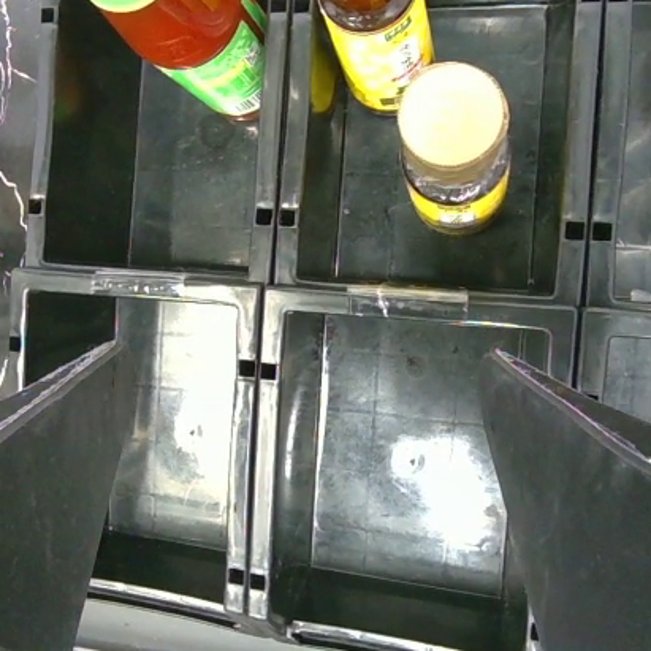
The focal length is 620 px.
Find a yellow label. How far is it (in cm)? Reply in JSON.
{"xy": [382, 62], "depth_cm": 25.0}
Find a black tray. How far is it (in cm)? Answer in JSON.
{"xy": [146, 181], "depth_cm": 35.4}
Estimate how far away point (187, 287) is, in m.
0.260
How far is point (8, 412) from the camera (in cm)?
10.2
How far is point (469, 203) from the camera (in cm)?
21.6
